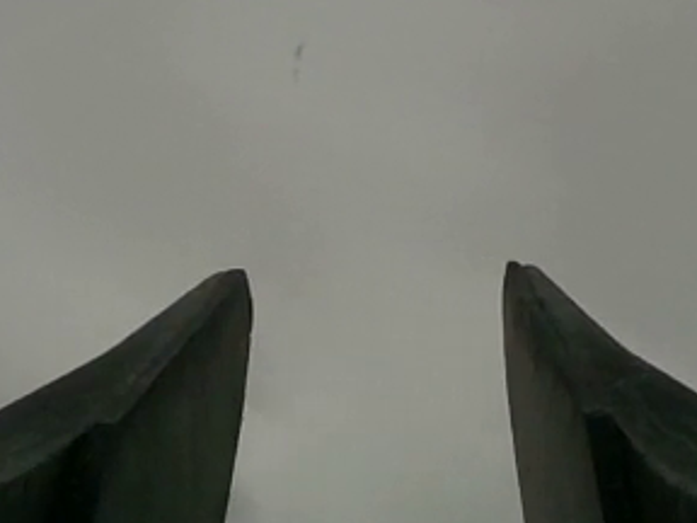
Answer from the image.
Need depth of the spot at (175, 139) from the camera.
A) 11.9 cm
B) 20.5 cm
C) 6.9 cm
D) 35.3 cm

D) 35.3 cm

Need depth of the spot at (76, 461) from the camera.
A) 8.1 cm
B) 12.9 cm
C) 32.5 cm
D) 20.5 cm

A) 8.1 cm

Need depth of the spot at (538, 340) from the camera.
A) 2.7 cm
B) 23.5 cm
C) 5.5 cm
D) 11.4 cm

D) 11.4 cm

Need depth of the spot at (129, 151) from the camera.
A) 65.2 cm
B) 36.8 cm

B) 36.8 cm

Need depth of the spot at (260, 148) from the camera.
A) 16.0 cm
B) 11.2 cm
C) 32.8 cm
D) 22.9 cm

C) 32.8 cm

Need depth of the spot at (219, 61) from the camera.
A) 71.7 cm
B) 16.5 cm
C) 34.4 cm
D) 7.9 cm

C) 34.4 cm

